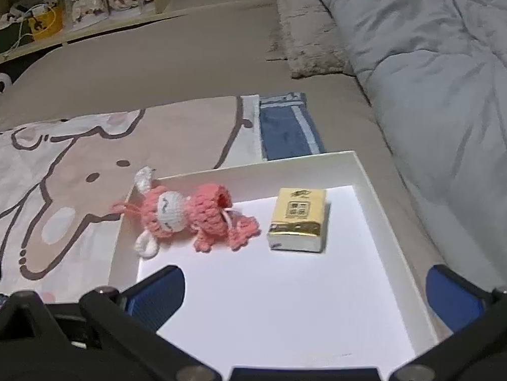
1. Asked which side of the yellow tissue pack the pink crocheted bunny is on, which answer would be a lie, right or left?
right
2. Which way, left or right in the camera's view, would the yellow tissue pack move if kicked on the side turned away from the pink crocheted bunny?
left
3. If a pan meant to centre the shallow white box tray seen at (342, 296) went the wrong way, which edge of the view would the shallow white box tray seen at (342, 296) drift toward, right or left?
right
